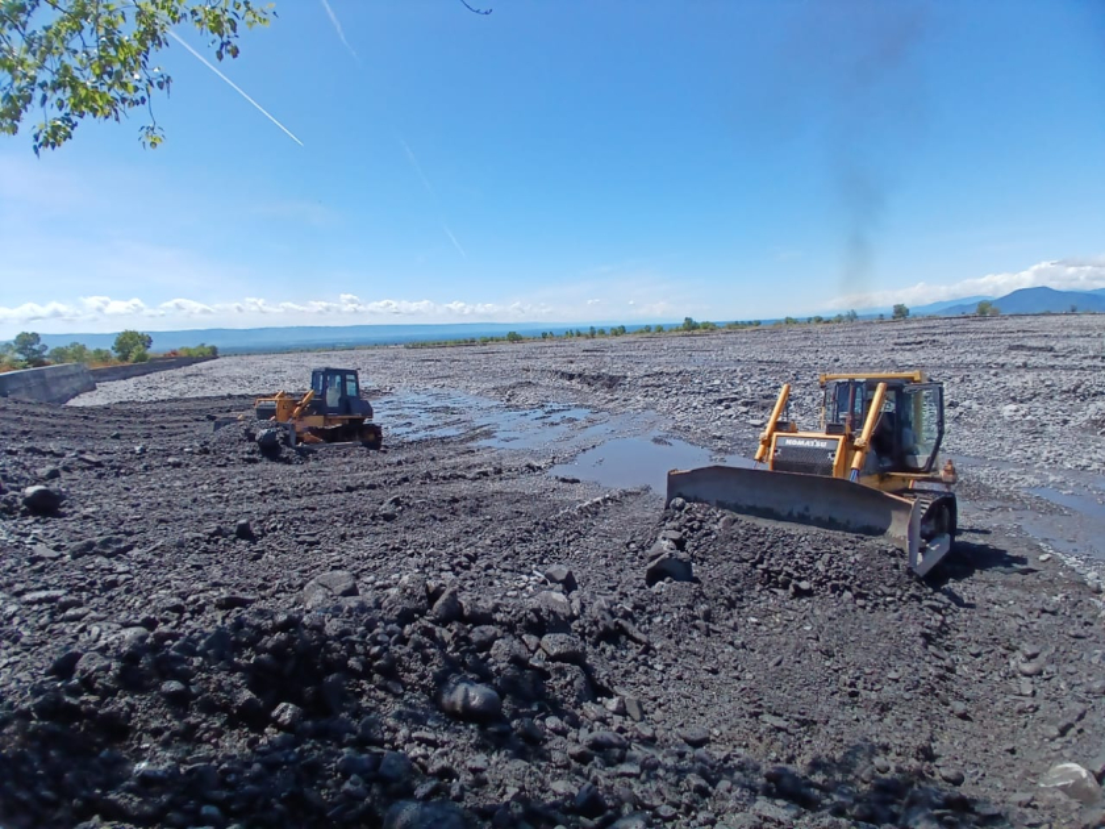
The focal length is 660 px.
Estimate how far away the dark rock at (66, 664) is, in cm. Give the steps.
Endpoints: (74, 649), (56, 677)
True size ≈ 18.6 cm
Size in pixels = √((74 − 56)² + (677 − 649)²) = 33 px
Distance from the camera = focal length × true size ÷ size in pixels = 660 × 18.6 ÷ 33 = 372.0 cm
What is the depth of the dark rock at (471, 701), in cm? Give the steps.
Endpoints: (441, 694), (502, 708)
True size ≈ 38.5 cm
Size in pixels = √((502 − 441)² + (708 − 694)²) = 63 px
Distance from the camera = focal length × true size ÷ size in pixels = 660 × 38.5 ÷ 63 = 403.3 cm
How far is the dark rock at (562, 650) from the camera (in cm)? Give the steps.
Endpoints: (540, 645), (584, 650)
True size ≈ 33.0 cm
Size in pixels = √((584 − 540)² + (650 − 645)²) = 44 px
Distance from the camera = focal length × true size ÷ size in pixels = 660 × 33.0 ÷ 44 = 495.0 cm
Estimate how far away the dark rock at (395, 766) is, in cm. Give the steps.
Endpoints: (377, 769), (412, 769)
True size ≈ 18.2 cm
Size in pixels = 412 − 377 = 35 px
Distance from the camera = focal length × true size ÷ size in pixels = 660 × 18.2 ÷ 35 = 343.2 cm
